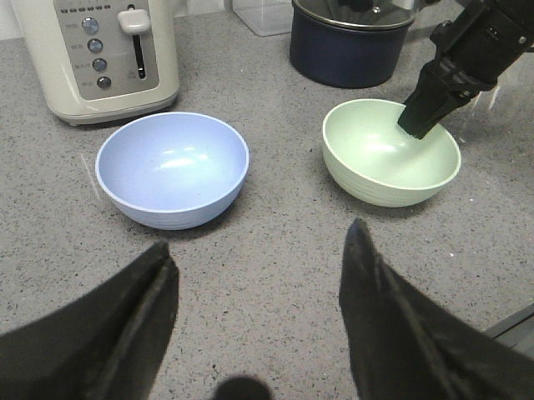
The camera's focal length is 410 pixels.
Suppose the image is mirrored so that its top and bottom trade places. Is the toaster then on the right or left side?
left
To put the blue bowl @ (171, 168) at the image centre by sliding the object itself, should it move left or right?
right
